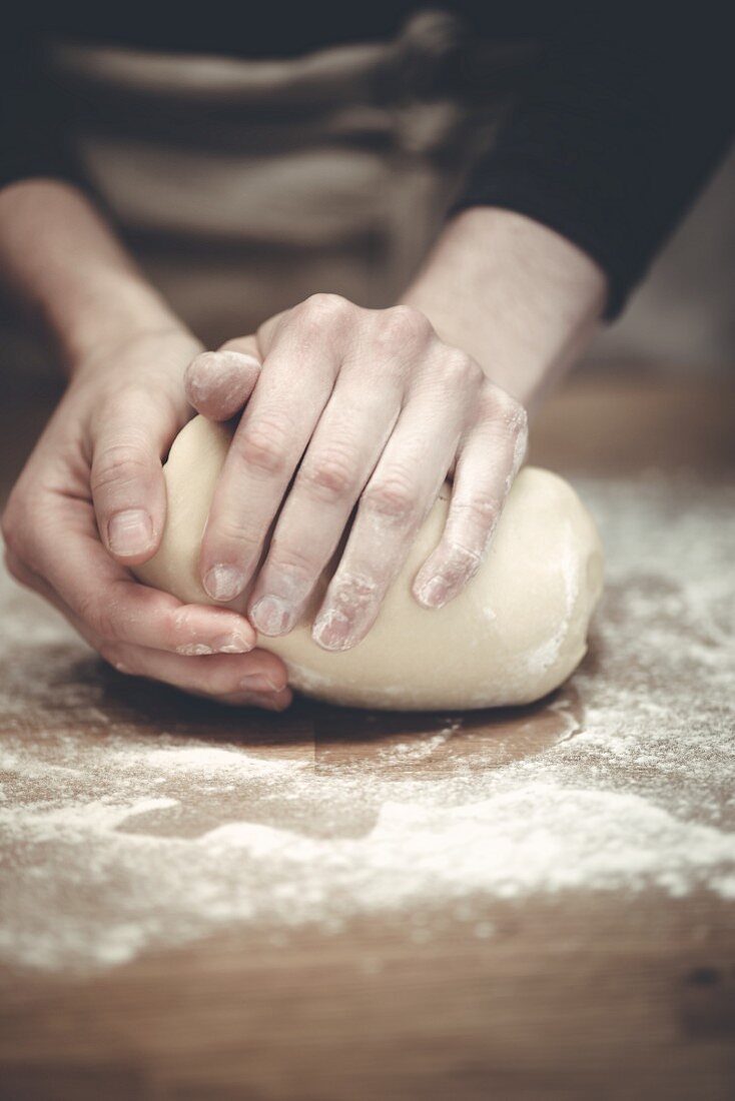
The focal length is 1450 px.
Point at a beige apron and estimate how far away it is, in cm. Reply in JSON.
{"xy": [284, 163], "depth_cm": 75.4}
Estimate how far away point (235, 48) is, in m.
0.73
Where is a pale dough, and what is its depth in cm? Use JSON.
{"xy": [410, 638], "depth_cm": 49.2}
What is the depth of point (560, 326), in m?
0.59
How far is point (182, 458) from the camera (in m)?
0.49
